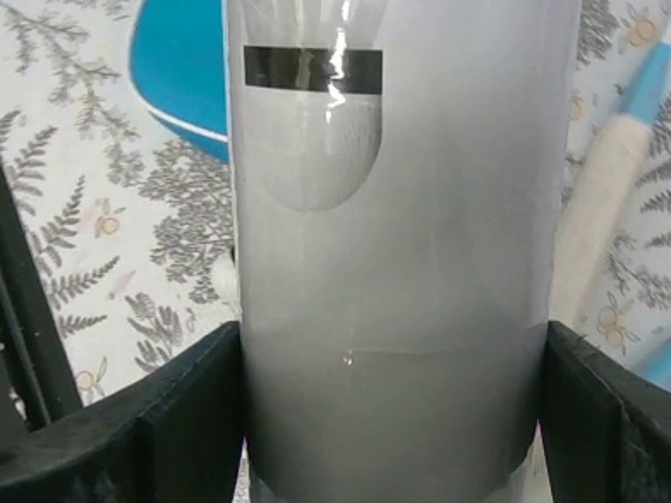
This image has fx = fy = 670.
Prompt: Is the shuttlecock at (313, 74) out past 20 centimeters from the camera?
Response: no

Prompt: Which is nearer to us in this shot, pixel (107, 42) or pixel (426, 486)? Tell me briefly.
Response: Between pixel (107, 42) and pixel (426, 486), the one more in the foreground is pixel (426, 486).

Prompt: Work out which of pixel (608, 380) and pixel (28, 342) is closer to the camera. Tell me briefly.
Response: Comparing pixel (608, 380) and pixel (28, 342), the smaller distance from the camera belongs to pixel (608, 380).

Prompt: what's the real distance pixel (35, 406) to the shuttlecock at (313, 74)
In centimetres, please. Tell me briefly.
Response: The distance of pixel (35, 406) from the shuttlecock at (313, 74) is about 27.8 centimeters.

